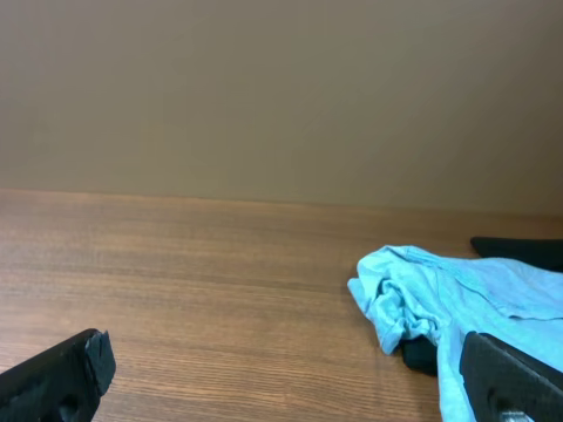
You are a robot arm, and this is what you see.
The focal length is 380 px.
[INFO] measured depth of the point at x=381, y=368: 0.32 metres
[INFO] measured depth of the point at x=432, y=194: 0.60 metres
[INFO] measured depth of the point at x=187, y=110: 0.58 metres
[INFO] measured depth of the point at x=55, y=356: 0.08 metres
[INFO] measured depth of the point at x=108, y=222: 0.56 metres
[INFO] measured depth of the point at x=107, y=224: 0.56 metres
